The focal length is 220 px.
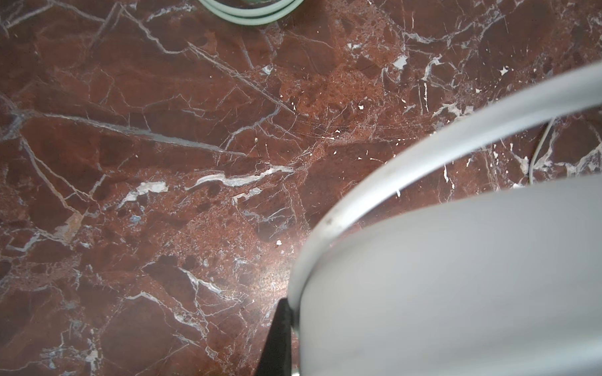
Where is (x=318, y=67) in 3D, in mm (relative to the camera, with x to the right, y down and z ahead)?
(22, -140, 275)

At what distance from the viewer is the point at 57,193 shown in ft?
0.779

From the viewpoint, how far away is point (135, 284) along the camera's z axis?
0.826ft

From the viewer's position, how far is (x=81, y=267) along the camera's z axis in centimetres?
24.3

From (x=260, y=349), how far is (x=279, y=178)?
0.643 feet

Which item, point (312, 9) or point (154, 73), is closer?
point (154, 73)

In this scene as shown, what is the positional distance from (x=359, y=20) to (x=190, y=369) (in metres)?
0.447

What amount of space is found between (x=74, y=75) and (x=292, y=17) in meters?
0.249

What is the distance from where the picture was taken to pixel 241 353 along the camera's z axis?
271 mm

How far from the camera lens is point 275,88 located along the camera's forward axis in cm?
26.8

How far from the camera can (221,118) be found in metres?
0.260

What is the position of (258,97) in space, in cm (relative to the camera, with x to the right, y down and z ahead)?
(-5.2, -10.1, 26.5)

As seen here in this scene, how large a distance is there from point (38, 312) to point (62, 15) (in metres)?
0.298

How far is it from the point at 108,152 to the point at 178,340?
0.215 metres

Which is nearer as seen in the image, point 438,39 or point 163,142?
point 163,142

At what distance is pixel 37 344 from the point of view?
239 mm

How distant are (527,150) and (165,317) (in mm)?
524

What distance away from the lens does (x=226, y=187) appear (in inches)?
10.36

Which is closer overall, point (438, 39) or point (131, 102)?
point (131, 102)

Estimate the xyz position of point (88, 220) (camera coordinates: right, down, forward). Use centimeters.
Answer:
(-23.3, 3.3, 24.3)

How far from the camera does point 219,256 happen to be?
0.264 m
